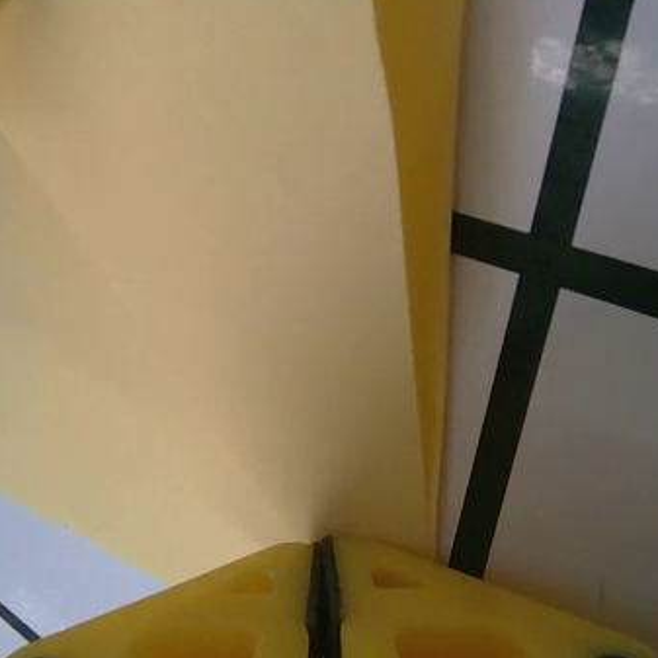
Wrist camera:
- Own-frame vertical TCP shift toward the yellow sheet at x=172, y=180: up
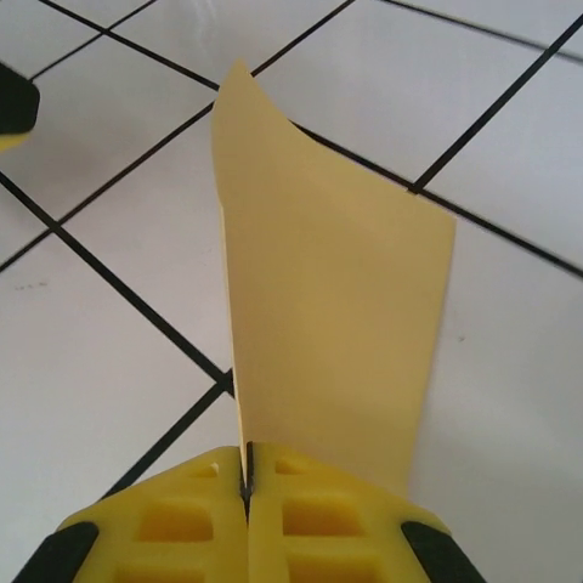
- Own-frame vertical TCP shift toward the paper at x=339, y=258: up
